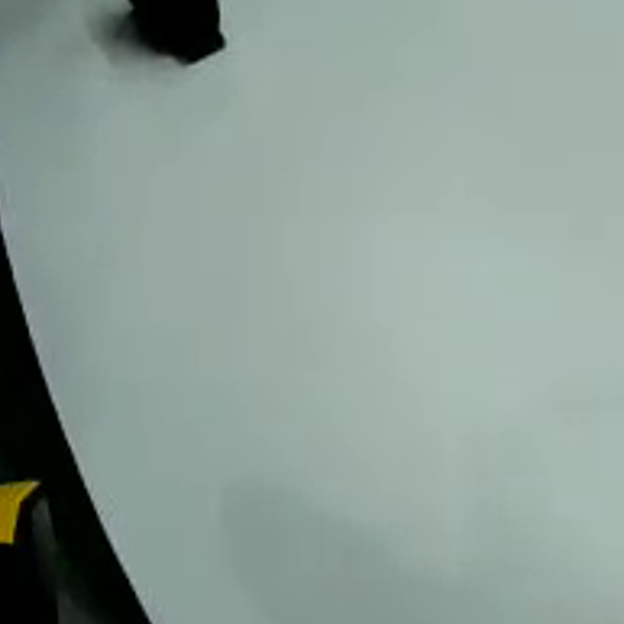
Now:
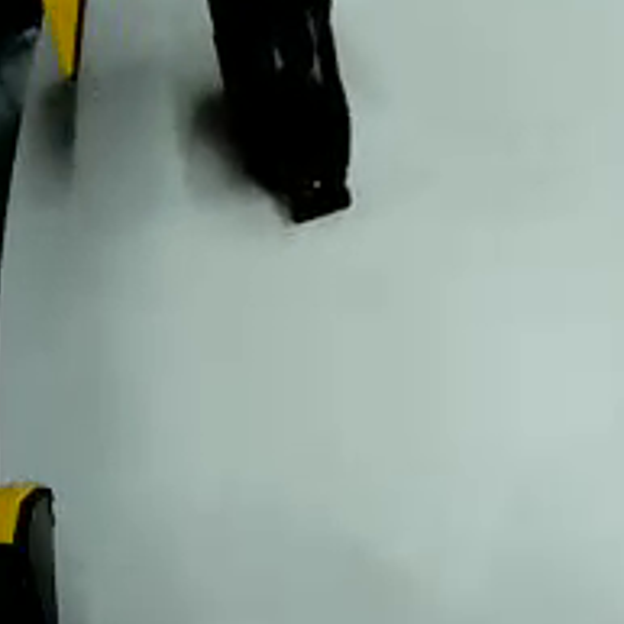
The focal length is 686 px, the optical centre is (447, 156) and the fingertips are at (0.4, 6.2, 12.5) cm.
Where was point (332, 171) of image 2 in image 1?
[210, 27]
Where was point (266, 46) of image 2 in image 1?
out of view
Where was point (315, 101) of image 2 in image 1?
out of view
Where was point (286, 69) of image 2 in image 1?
out of view
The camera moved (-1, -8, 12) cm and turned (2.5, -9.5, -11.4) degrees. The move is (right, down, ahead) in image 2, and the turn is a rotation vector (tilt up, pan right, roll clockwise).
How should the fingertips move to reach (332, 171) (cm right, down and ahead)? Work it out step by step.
Same point in image 1: (210, 27)
Lens distortion: too large to triangulate
Estimated depth ~ 25.8 cm
Right of the camera = (x - centre x) * depth / focal length = (332 - 447) * 25.8 / 686 = -4.3 cm
Down from the camera = (y - centre y) * depth / focal length = (171 - 156) * 25.8 / 686 = 0.6 cm
Offset = (right, down, depth) - fingertips = (-4.3, 0.6, 25.8) - (0.4, 6.2, 12.5) = (-4.7, -5.6, 13.3) cm
Between the fingers? no
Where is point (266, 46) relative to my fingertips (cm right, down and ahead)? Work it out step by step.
Same point in image 1: out of view, so can't triangulate
Estimated depth ~ 24.6 cm
Right of the camera ~ -6.7 cm
Down from the camera ~ -4.1 cm
Offset = (right, down, depth) - fingertips = (-6.7, -4.1, 24.6) - (0.4, 6.2, 12.5) = (-7.1, -10.3, 12.1) cm
Between the fingers? no
